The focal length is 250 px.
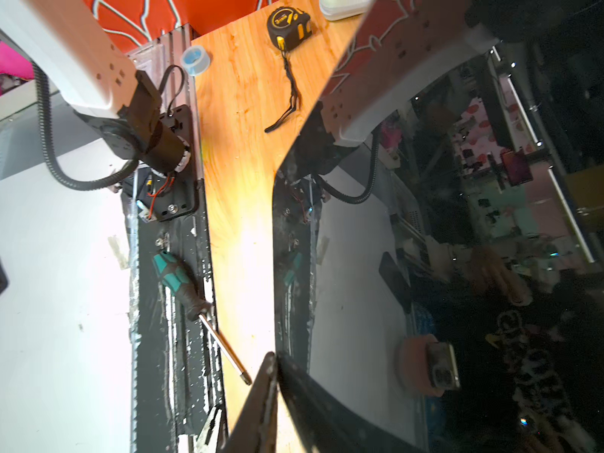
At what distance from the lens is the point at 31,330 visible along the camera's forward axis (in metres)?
0.398

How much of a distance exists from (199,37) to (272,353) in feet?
2.012

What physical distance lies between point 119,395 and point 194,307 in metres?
0.155

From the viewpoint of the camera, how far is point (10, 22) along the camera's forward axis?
0.201 metres

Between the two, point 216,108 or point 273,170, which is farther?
point 216,108

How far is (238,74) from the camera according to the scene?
0.454m

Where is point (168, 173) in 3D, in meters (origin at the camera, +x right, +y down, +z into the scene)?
(-0.213, -0.079, 0.401)

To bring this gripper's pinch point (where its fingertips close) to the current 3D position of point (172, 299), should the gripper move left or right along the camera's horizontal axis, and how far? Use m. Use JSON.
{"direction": "left", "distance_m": 0.181}

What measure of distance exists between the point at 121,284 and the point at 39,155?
38.5 cm

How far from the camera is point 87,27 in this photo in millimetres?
231

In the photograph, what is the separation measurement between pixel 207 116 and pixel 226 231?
0.691 feet

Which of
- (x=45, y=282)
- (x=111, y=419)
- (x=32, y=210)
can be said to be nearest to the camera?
(x=111, y=419)

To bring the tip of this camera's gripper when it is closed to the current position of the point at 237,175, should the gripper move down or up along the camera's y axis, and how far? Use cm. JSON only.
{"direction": "up", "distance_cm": 12.3}

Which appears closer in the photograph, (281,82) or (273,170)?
(273,170)

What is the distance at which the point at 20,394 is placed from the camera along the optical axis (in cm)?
37.1

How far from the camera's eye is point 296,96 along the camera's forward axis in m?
0.404

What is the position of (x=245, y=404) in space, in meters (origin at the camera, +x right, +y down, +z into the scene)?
(-0.016, 0.046, 0.071)

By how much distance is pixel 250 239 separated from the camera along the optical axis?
35.3 centimetres

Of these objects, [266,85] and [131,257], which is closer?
[131,257]

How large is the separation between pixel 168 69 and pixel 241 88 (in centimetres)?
17.5

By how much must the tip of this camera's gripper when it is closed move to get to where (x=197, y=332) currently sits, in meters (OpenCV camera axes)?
(-0.136, 0.081, 0.237)

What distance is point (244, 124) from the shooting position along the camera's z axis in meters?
0.416

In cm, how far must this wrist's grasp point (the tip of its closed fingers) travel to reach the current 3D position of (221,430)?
27.6

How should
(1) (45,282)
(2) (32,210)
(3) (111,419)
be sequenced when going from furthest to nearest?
(2) (32,210)
(1) (45,282)
(3) (111,419)

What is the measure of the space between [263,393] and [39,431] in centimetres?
49.0

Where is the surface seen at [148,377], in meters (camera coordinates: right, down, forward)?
(-0.200, 0.184, 0.333)

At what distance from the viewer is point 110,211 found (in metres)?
0.427
